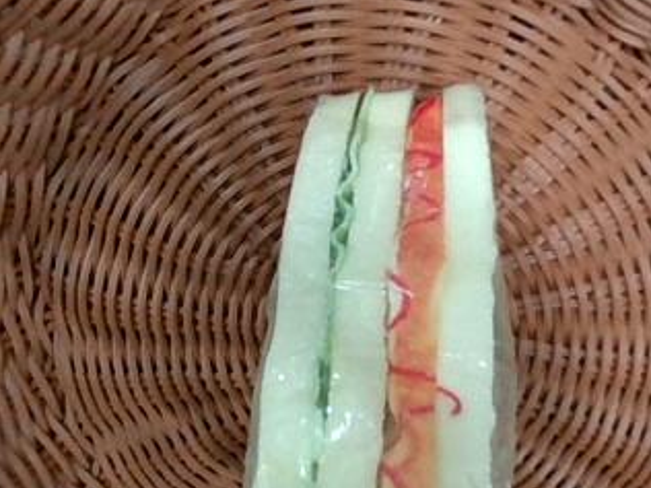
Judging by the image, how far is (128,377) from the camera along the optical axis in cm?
26.5

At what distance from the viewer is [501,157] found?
0.230 metres

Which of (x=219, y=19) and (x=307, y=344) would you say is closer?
(x=307, y=344)

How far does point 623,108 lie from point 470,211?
0.070 metres

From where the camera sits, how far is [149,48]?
241 millimetres

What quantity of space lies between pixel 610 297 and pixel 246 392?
0.117m

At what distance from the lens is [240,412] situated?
0.259 metres

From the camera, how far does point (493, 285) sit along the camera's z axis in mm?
179

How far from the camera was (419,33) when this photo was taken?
0.225 meters

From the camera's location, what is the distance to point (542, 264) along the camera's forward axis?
23.4 cm

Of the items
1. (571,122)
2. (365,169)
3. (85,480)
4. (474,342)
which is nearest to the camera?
(474,342)

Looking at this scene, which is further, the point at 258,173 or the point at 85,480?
the point at 85,480

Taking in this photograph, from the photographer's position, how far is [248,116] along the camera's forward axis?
0.240 m

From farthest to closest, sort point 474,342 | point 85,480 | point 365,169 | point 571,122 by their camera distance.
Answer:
1. point 85,480
2. point 571,122
3. point 365,169
4. point 474,342

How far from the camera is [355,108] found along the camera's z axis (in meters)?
0.210

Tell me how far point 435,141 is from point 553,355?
0.273ft

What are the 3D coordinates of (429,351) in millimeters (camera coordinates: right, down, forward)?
(23, 23, 171)

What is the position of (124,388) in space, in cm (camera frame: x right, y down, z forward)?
(-6.4, 4.7, 26.4)

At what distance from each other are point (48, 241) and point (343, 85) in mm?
107

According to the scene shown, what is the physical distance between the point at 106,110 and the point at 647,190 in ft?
0.534

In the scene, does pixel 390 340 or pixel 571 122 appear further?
pixel 571 122

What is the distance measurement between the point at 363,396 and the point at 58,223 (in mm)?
135

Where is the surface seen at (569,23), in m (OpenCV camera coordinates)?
(0.070, -0.063, 0.224)
